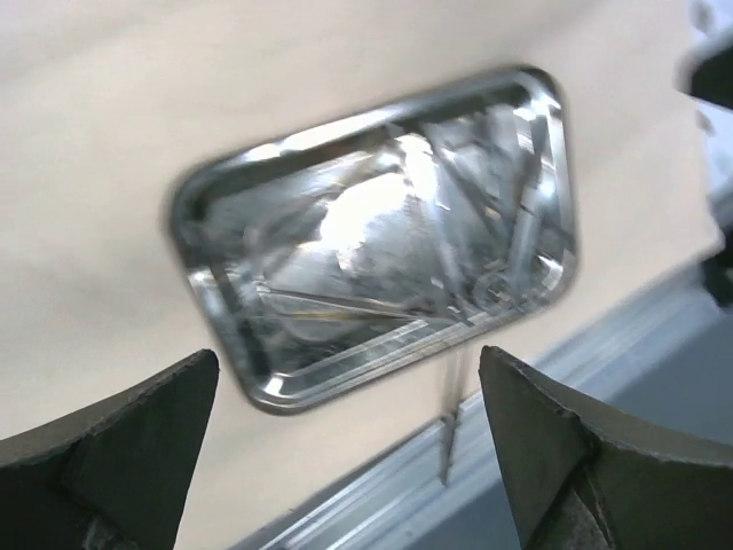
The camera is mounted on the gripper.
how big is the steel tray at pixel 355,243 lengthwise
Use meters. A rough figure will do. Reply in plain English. End to end, the steel tray at pixel 355,243 spans about 0.26 meters.
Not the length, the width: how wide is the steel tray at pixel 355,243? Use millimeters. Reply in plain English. The steel tray at pixel 355,243 is roughly 167 millimeters across.
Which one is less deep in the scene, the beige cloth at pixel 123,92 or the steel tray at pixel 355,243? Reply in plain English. For the beige cloth at pixel 123,92 versus the steel tray at pixel 355,243, closer to the camera is the beige cloth.
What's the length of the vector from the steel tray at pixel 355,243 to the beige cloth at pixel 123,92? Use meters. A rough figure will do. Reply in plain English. The distance from the steel tray at pixel 355,243 to the beige cloth at pixel 123,92 is 0.14 meters.
